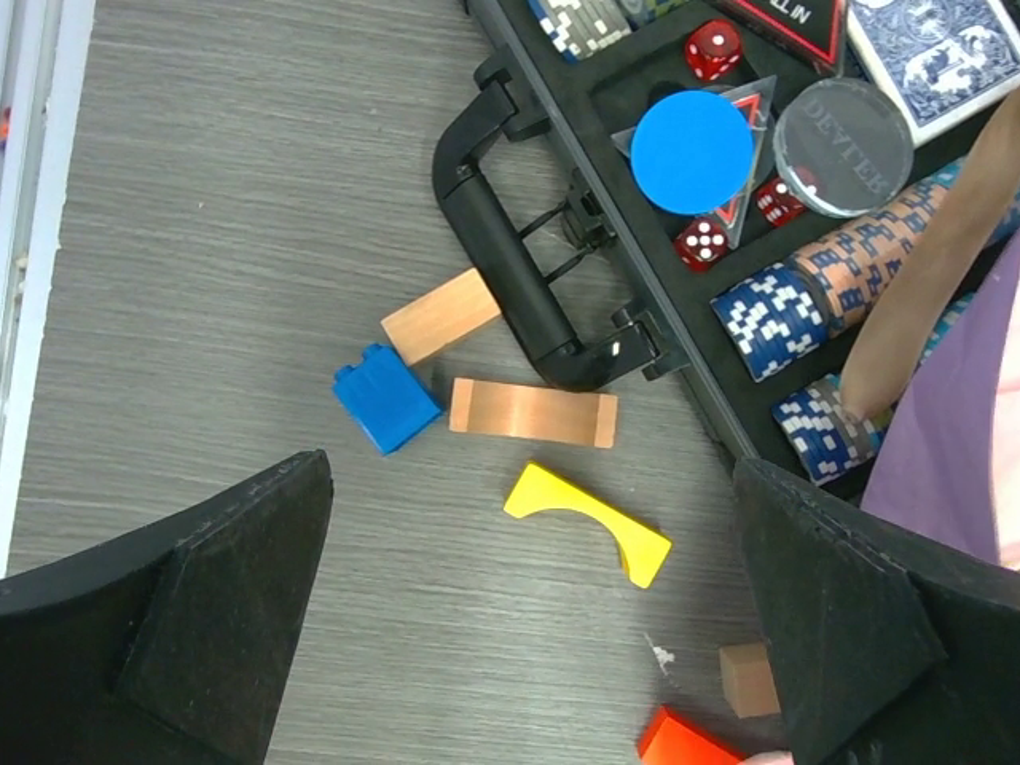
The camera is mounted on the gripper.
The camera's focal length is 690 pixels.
- Of the right or left border of the picture, which does the blue disc sit away from?
- Left
- If the blue disc were pushed toward the right edge of the photo, would it get horizontally farther from the blue block near [384, 397]?
- Yes
- If the items were numbered upward starting from the bottom of the picture, which of the blue disc or the blue block near [384, 397] gets the larger number?
- The blue disc
